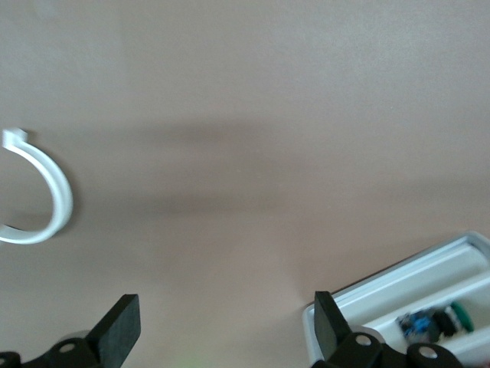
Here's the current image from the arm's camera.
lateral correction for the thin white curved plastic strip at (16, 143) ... left
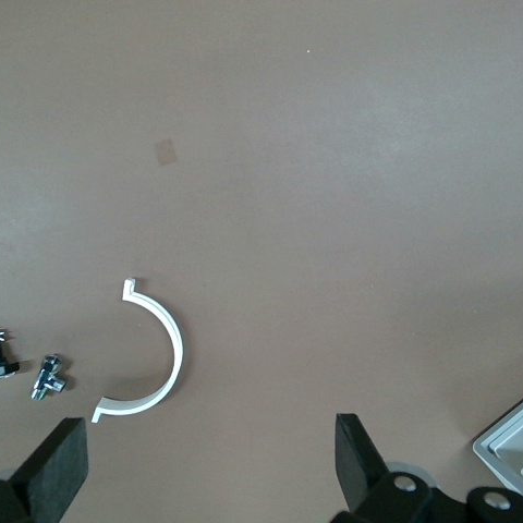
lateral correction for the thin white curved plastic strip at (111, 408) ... left
